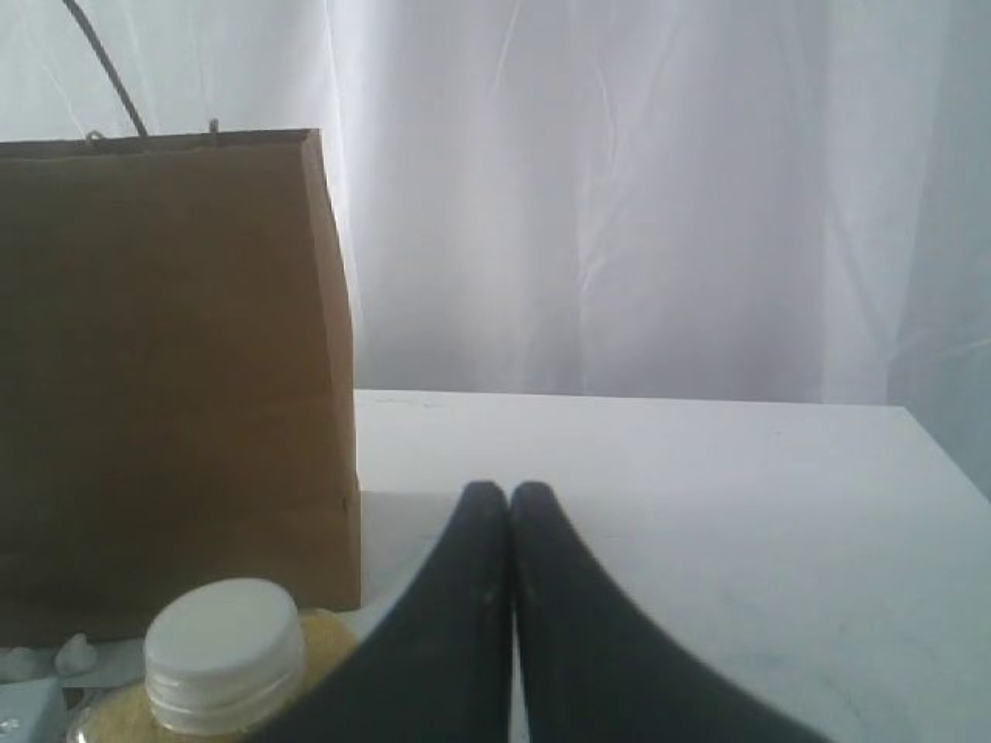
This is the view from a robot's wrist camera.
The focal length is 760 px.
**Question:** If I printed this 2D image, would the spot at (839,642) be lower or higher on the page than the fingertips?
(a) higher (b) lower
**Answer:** (b)

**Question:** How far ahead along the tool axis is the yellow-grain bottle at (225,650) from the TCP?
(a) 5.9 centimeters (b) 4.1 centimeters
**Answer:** (a)

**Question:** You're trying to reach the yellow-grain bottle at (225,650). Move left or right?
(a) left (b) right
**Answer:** (a)

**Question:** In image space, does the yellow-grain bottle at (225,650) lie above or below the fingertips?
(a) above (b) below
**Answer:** (b)

